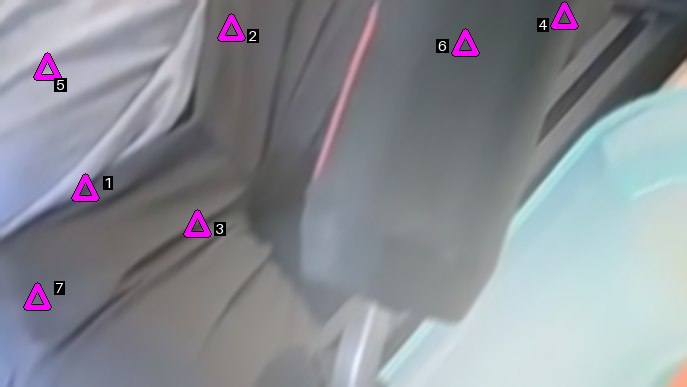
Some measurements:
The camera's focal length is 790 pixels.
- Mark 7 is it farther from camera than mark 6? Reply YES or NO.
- YES.
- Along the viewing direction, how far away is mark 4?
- 7.2cm.
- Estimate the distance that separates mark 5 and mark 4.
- 51.1cm.
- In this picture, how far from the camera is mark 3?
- 58.9cm.
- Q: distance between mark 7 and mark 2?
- 26.1cm.
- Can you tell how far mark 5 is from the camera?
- 52.5cm.
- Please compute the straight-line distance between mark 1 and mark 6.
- 52.3cm.
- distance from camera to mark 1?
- 55.3cm.
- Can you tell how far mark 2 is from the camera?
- 63.4cm.
